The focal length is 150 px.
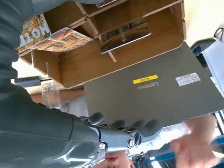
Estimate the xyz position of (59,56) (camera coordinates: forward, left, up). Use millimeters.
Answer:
(265, 90, 47)

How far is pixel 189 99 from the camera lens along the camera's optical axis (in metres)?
0.391

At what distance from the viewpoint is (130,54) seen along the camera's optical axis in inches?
9.16

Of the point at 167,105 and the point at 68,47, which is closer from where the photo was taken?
the point at 68,47

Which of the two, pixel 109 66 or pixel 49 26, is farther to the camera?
pixel 109 66

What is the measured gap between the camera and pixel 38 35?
17.1 centimetres

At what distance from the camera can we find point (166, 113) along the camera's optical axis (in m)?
0.380

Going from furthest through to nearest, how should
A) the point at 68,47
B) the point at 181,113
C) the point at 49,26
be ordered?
1. the point at 181,113
2. the point at 68,47
3. the point at 49,26

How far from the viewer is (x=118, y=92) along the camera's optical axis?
429mm

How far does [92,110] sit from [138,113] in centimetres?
12.5

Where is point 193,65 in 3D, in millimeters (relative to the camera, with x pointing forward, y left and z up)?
(442, -246, 54)

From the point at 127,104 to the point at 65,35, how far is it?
0.268 m

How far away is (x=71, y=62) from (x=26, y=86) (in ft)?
1.062

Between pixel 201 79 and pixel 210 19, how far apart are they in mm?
175

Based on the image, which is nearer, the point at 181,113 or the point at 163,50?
the point at 163,50

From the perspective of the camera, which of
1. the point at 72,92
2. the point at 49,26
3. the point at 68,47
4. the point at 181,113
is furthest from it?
the point at 72,92

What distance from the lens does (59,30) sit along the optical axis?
0.169 meters

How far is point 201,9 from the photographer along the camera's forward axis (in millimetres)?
365

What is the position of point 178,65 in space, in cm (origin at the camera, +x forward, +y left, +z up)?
(44.9, -20.2, 5.6)

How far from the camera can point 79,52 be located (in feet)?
0.830

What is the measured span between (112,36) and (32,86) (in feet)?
1.444

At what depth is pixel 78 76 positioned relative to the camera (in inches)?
10.15
